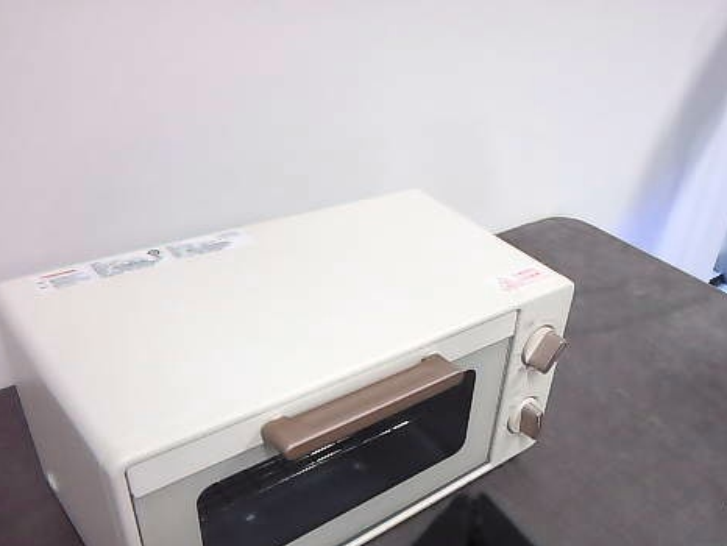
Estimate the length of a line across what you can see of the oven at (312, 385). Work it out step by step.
Physical size: about 26.9 cm
Edge pixels: (223, 231), (394, 526)
Apparent size = sqrt((394 - 223)^2 + (526 - 231)^2) = 341 px
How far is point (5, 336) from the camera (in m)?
0.46
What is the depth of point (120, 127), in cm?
64.5
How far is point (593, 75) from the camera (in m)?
1.07
